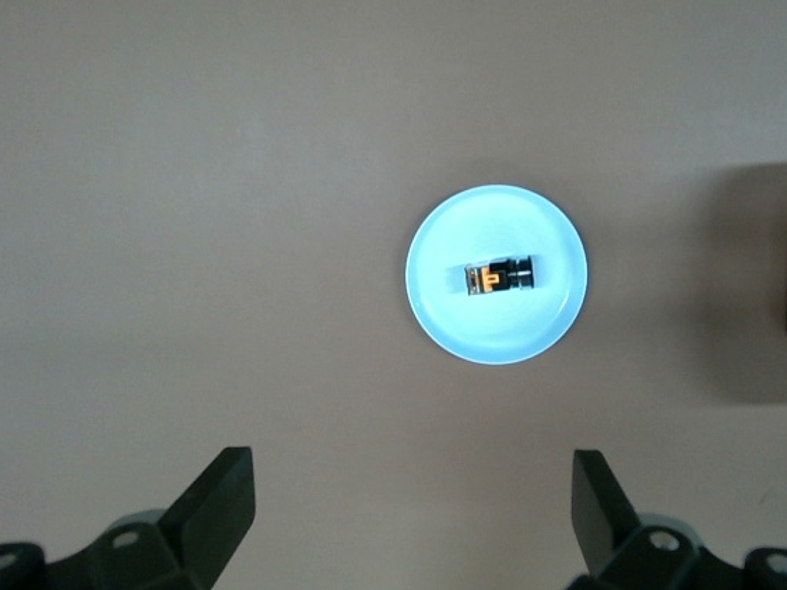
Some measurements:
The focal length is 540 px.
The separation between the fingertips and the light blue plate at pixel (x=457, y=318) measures 41.4cm.
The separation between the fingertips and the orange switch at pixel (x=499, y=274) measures 37.9cm.
